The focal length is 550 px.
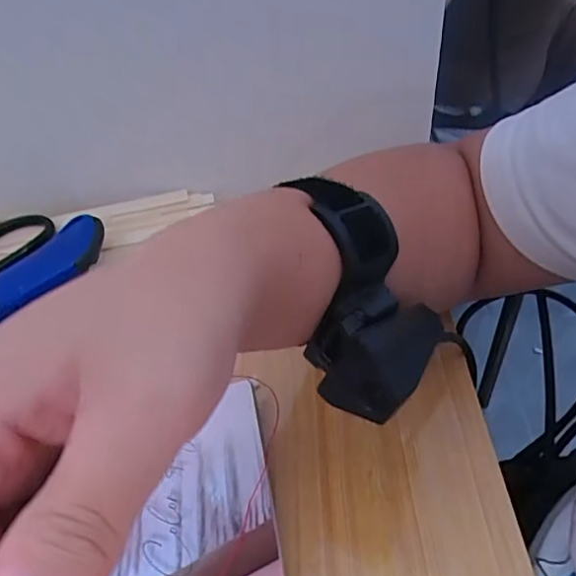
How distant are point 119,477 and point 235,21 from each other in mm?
309

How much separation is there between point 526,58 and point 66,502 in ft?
2.77

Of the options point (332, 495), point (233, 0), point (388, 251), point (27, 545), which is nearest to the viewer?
point (27, 545)

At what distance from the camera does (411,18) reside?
0.27m

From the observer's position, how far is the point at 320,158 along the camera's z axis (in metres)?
0.47

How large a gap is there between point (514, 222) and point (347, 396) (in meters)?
0.13

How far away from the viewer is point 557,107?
277 millimetres

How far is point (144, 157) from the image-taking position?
53.8 centimetres

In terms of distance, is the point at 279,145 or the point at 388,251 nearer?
the point at 388,251

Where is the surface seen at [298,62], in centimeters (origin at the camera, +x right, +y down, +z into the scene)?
(0.6, -14.2, 35.4)

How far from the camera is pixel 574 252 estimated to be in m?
0.27

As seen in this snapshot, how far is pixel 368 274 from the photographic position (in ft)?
0.75

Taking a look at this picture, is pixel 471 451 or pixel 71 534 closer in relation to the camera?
pixel 71 534

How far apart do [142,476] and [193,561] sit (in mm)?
151

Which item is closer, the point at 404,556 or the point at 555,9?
the point at 404,556

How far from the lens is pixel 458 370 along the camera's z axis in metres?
0.32

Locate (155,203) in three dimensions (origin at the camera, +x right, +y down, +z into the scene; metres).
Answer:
(-0.099, -0.063, 0.411)

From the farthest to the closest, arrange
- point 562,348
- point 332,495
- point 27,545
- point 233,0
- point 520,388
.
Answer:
point 520,388, point 562,348, point 233,0, point 332,495, point 27,545

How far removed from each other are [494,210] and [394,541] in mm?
165

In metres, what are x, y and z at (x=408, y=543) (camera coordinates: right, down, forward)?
(0.054, 0.116, 0.250)

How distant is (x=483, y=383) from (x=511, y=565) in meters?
0.95

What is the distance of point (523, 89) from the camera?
85.7 cm

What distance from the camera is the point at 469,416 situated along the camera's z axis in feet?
0.97
